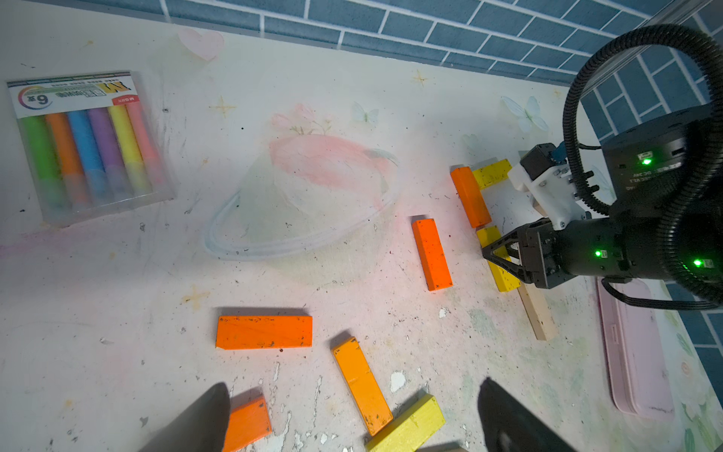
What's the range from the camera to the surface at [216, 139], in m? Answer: roughly 0.298 m
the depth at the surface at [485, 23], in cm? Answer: roughly 44.3 cm
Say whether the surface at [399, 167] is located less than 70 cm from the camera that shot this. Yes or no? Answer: yes
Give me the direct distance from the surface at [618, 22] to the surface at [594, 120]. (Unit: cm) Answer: roughly 18.1 cm
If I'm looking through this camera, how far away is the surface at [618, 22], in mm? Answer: roughly 502 mm
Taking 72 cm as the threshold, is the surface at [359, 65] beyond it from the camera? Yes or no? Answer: no
